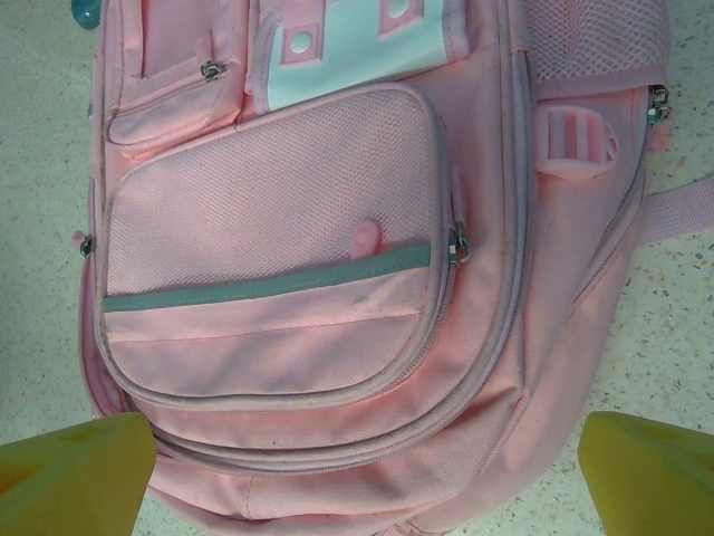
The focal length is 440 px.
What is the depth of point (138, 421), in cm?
8.9
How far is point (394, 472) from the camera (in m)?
0.180
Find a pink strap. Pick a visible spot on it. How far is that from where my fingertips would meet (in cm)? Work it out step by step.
Where the fingertips would meet: pixel (365, 434), depth: about 9.3 cm
Pink strap: pixel (681, 207), depth: about 23.1 cm
Forward = object depth - fingertip depth = 23.1 - 9.3 = 13.8 cm
Right of the fingertips: about 17.1 cm
Down from the fingertips: about -7.0 cm
Distance = sqrt(forward^2 + right^2 + down^2) = sqrt(13.8^2 + 17.1^2 + (-7.0)^2) = 23.1 cm
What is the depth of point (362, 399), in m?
0.177
